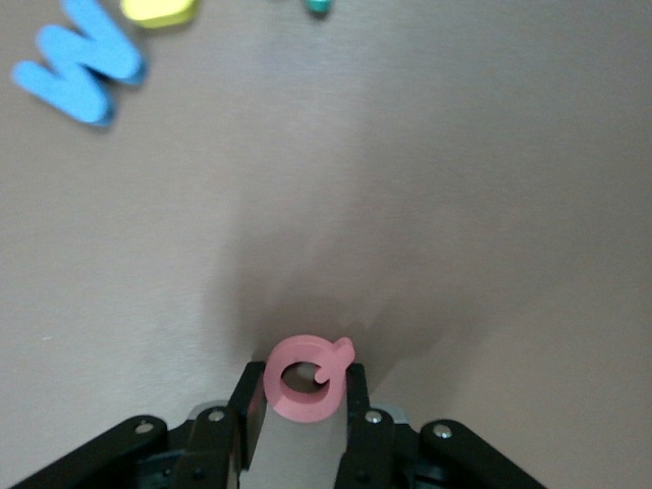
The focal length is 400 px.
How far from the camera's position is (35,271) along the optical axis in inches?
5.97

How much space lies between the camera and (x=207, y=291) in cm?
15.3

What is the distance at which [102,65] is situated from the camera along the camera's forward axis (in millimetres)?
134

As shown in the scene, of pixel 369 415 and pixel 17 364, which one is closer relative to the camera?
pixel 369 415

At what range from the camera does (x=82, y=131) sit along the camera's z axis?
14.4 centimetres

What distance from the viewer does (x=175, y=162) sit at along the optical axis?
14.6 centimetres

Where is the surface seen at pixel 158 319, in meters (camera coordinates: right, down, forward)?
(-0.067, 0.028, 0.155)

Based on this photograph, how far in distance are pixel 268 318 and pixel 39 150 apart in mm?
106

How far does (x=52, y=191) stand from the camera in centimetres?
14.7

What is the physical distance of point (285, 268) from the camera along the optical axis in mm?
152

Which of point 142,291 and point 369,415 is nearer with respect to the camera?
point 369,415

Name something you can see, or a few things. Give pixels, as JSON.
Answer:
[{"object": "yellow letter", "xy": [158, 11]}]

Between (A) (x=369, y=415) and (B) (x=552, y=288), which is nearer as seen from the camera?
(A) (x=369, y=415)

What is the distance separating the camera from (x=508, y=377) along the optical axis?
0.159 meters

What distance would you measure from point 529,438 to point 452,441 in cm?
8.1

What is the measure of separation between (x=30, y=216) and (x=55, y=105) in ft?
0.140

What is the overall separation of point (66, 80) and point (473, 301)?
16.8 centimetres

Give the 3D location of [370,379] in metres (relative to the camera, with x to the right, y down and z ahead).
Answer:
(0.017, 0.053, 0.159)
